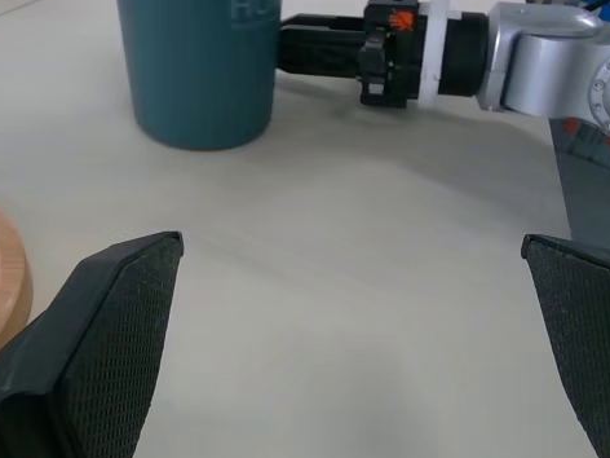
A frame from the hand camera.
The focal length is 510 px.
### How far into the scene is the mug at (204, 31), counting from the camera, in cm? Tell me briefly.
In camera coordinates, the mug at (204, 31) has a depth of 22.3 centimeters.

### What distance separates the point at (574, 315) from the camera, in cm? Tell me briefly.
The estimated depth of the point at (574, 315) from the camera is 8.4 centimeters.

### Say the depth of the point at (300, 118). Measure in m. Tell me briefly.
The camera sees the point at (300, 118) at a depth of 0.300 meters.

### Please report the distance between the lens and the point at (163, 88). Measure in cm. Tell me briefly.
Looking through the camera, the point at (163, 88) is about 23.8 centimeters away.

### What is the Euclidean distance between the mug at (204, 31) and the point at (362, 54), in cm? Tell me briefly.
Going straight from the mug at (204, 31) to the point at (362, 54) covers 8.8 centimeters.

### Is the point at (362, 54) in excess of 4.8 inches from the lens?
yes

